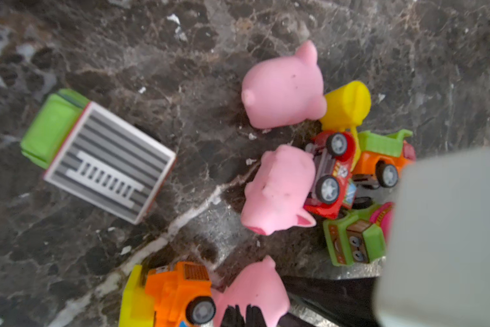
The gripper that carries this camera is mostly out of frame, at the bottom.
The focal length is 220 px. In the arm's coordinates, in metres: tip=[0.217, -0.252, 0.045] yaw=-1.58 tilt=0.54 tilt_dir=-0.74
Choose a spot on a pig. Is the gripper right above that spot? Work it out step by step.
Pig: at (254, 290)
Going straight down, the gripper lands at: (229, 291)
Error right in the image ≈ 0.012 m
Error up in the image ≈ 0.001 m
Image right, in the arm's axes = (cos(yaw), sin(yaw)) = (cos(-1.58), sin(-1.58)) = (-0.009, -1.000)
Image up, in the arm's axes = (-sin(yaw), cos(yaw)) = (1.000, -0.009)
Move = error right * image right + error up * image up = 0.012 * (-0.009, -1.000) + 0.001 * (1.000, -0.009) = (0.001, -0.012) m
Target = tip + move = (0.217, -0.252) + (0.001, -0.012) = (0.218, -0.264) m
Length of the move = sqrt(0.001^2 + (-0.012)^2) = 0.012 m
Lined up (within 0.02 m)? 0.012 < 0.02, so yes
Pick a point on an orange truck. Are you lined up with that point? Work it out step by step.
Orange truck: at (173, 316)
Going straight down, the gripper lands at: (229, 291)
Error right in the image ≈ -0.028 m
Error up in the image ≈ 0.003 m
Image right, in the arm's axes = (cos(yaw), sin(yaw)) = (cos(-1.58), sin(-1.58)) = (-0.009, -1.000)
Image up, in the arm's axes = (-sin(yaw), cos(yaw)) = (1.000, -0.009)
Move = error right * image right + error up * image up = -0.028 * (-0.009, -1.000) + 0.003 * (1.000, -0.009) = (0.003, 0.028) m
Target = tip + move = (0.217, -0.252) + (0.003, 0.028) = (0.220, -0.224) m
Length of the move = sqrt(0.003^2 + 0.028^2) = 0.028 m
Lined up (within 0.02 m)? 0.028 >= 0.02, so no
